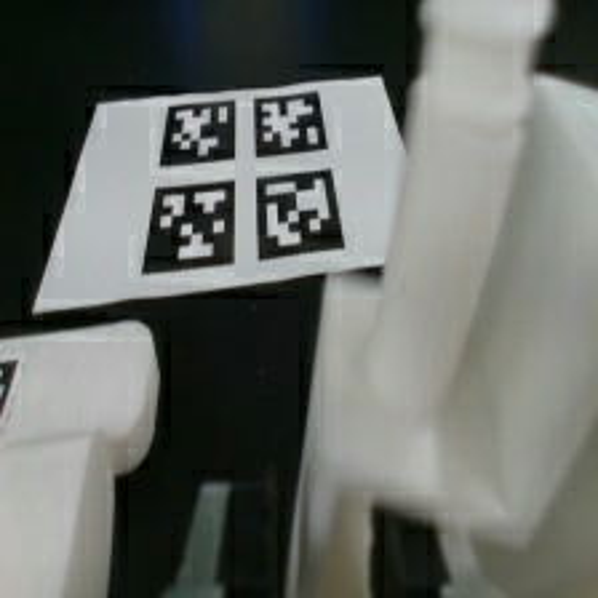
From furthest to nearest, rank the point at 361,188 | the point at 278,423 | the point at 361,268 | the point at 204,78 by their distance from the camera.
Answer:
the point at 204,78
the point at 361,188
the point at 361,268
the point at 278,423

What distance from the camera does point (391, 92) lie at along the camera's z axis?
311 millimetres

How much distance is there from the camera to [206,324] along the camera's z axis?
0.20m

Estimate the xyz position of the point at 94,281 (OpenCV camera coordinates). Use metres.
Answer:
(-0.108, -0.004, 0.220)

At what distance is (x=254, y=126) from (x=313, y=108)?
0.143ft

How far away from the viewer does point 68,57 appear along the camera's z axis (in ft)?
1.14

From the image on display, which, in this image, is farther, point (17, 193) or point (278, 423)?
point (17, 193)

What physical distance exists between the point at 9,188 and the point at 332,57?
0.23 m

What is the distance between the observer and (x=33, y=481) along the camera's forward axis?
13.2 centimetres

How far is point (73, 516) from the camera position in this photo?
12.7 centimetres

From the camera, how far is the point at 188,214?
245 millimetres

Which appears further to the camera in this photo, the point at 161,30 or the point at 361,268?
the point at 161,30

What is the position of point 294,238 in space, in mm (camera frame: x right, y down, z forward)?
(-5, -17, 234)

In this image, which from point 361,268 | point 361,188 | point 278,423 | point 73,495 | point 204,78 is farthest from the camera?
point 204,78

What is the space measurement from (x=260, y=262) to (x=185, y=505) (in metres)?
0.09

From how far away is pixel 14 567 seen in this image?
0.12 meters

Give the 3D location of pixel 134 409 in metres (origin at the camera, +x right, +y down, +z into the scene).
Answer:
(-0.062, 0.024, 0.155)

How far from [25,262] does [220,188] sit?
0.11m

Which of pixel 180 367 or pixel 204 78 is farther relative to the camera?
pixel 204 78

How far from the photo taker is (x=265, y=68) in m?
0.33

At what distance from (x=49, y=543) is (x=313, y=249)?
144 millimetres

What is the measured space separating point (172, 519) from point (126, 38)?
28.2cm

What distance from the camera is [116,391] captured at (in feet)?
0.52
